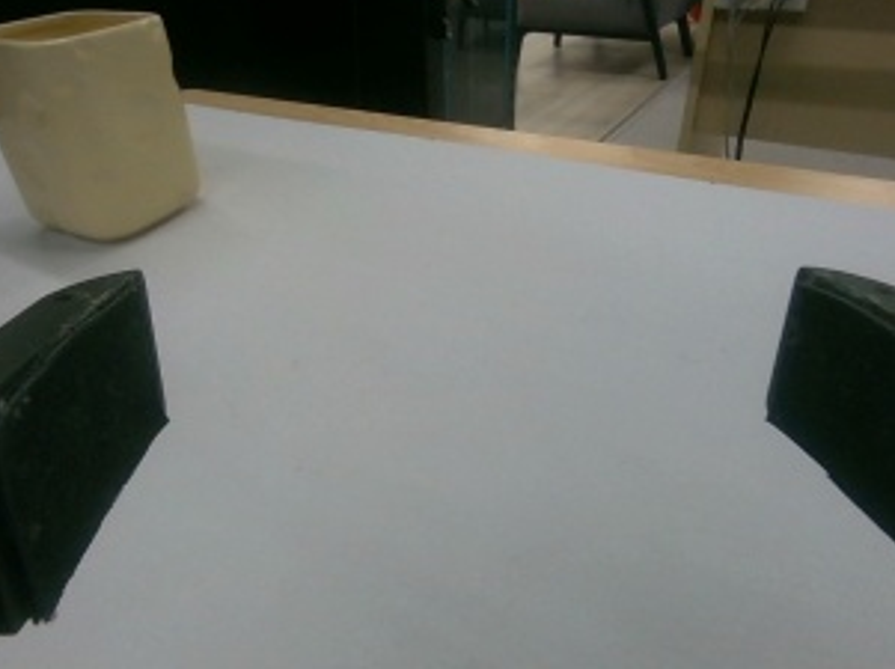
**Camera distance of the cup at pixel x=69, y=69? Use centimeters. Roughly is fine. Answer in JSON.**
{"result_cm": 32}

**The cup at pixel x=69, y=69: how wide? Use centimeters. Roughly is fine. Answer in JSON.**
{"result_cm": 10}

